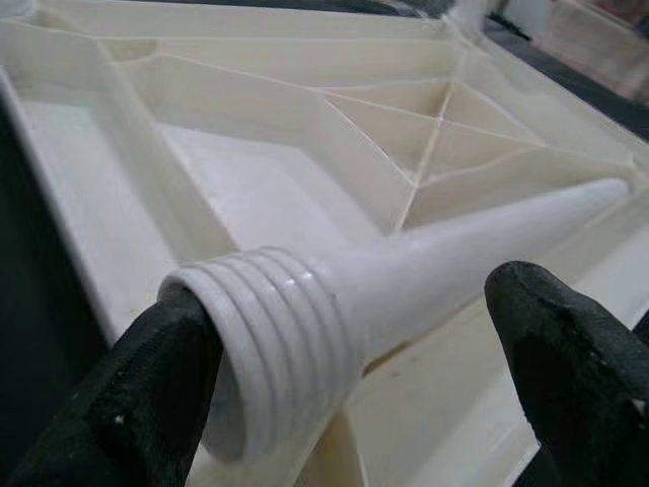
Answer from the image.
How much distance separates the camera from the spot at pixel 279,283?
~86 mm
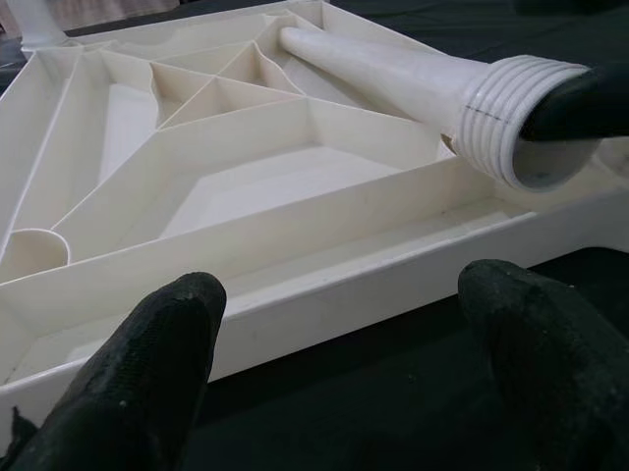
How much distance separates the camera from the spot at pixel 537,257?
~159 mm
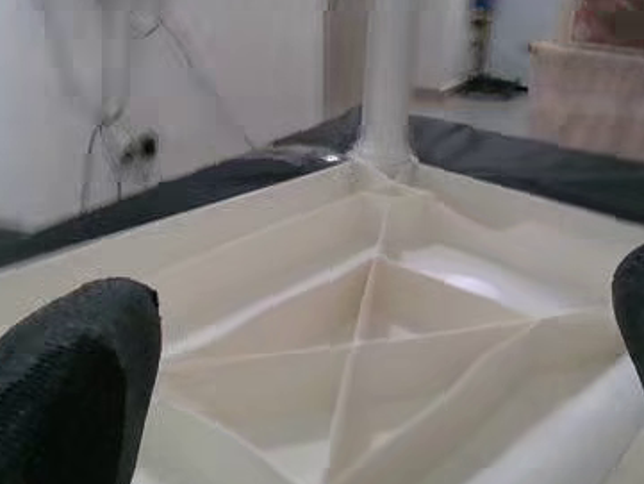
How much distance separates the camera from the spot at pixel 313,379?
~307 mm
